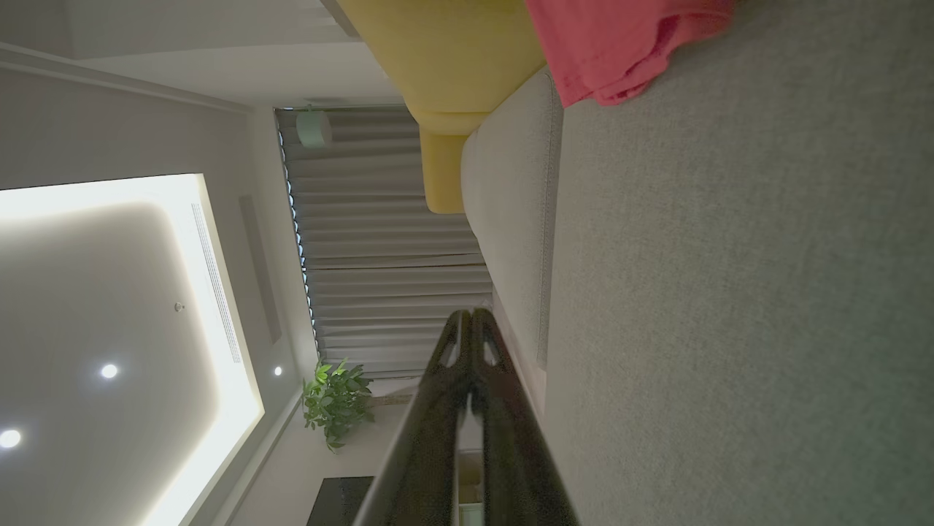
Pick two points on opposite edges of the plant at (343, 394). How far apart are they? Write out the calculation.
Real size ~ 70.4 cm
Edges: (305, 425), (365, 378)
Size in the image = sqrt((365 - 305)**2 + (425 - 378)**2) = 76 px
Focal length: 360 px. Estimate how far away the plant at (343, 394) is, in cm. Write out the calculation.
Distance from the camera = focal length * real size / size in the image = 360 * 70.4 / 76 = 333.5 cm
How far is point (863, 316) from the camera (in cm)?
9.6
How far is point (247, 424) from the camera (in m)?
3.09
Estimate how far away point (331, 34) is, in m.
1.53
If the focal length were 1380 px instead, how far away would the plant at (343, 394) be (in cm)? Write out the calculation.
Distance from the camera = focal length * real size / size in the image = 1380 * 70.4 / 76 = 1278.3 cm
